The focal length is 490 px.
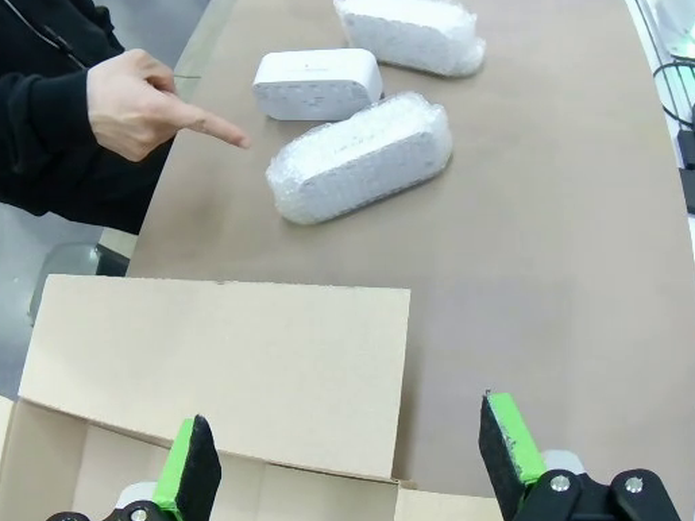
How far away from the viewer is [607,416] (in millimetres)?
348

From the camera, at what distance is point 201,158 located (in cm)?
57.3

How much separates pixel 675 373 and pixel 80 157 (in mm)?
750

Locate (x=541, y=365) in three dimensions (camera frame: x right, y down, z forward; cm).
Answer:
(16.4, 8.6, 38.1)

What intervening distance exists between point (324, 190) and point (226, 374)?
0.642ft

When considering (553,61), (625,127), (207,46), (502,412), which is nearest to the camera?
(502,412)

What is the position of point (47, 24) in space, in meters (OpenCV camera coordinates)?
(-0.392, -0.319, 0.508)

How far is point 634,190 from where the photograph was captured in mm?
422

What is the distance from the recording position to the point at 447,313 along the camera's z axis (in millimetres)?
420

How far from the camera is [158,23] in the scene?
8.046ft

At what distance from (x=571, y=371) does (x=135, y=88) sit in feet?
1.418

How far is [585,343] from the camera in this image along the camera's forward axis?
37.8 centimetres

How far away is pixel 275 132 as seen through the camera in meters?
0.558

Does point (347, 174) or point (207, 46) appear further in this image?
point (207, 46)

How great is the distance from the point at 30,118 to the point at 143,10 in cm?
274.2

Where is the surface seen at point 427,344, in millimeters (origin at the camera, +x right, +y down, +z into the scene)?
(69, 72, 412)

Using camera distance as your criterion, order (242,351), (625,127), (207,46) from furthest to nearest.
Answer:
(207,46)
(625,127)
(242,351)

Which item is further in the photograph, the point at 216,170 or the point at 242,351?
the point at 216,170

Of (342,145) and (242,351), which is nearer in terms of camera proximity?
(242,351)

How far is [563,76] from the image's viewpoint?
498 millimetres

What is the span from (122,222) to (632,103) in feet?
2.485

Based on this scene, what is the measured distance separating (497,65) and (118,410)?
1.732ft

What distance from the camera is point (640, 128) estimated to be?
0.447 m
